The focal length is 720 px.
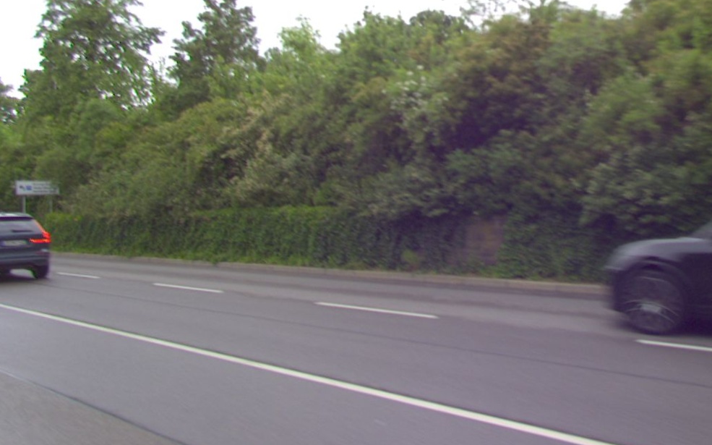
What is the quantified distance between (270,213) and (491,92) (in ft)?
27.3

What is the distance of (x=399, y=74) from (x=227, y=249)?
7152mm

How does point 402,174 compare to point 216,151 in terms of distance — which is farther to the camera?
point 216,151

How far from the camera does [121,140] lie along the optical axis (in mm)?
31846

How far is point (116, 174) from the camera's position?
30904mm

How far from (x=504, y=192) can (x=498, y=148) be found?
1146 mm

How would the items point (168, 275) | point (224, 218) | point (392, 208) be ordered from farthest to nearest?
1. point (224, 218)
2. point (168, 275)
3. point (392, 208)

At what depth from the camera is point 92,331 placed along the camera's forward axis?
34.4ft

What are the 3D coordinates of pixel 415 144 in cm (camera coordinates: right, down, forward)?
(144, -180, 1698)

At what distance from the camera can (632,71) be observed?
43.6 ft

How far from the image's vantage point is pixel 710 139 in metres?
10.7

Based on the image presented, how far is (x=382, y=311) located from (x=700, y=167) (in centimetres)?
551

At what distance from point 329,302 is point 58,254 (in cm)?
848

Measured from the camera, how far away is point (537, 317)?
978 cm

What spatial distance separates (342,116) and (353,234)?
394cm

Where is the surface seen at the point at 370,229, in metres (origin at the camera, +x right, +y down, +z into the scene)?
(0.38, 0.17, 17.24)

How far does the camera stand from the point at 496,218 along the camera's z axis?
570 inches

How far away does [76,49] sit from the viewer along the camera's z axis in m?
39.8

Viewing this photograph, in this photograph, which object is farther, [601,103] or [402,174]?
[402,174]

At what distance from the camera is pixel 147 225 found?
86.2 ft

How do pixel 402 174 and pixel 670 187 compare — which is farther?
pixel 402 174

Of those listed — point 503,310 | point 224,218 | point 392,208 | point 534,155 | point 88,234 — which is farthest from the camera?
point 88,234

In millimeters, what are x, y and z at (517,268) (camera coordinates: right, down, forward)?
(3075, 866, 13512)
